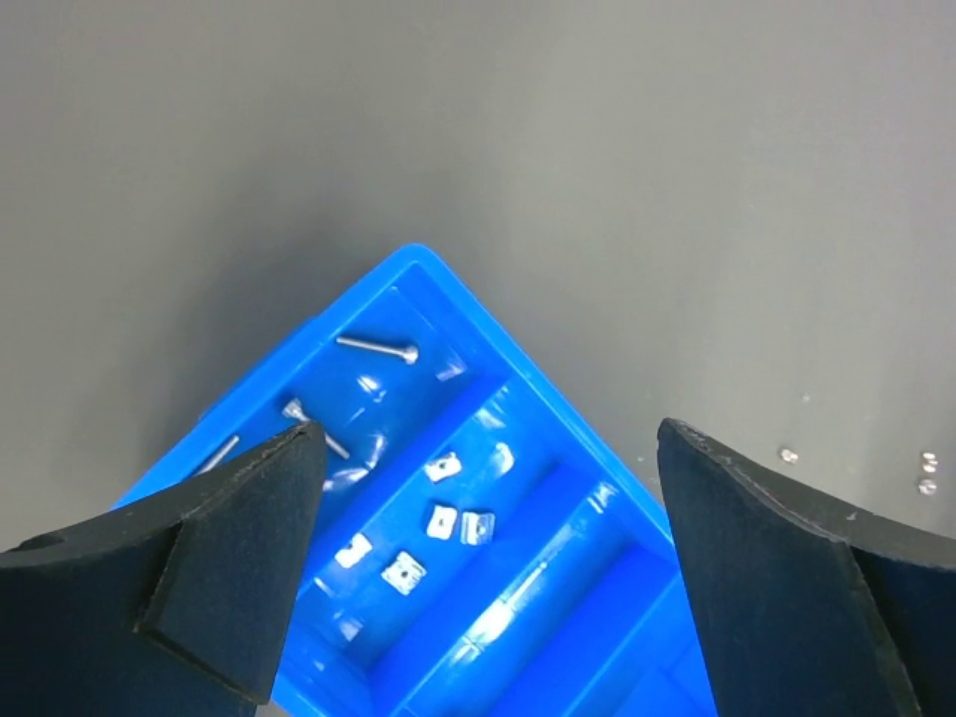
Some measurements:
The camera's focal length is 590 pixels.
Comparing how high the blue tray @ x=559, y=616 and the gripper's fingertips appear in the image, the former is lower.
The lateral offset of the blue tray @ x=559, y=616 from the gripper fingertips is 4.8 cm to the right.
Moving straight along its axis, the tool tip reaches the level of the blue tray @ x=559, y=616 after 3.9 cm.
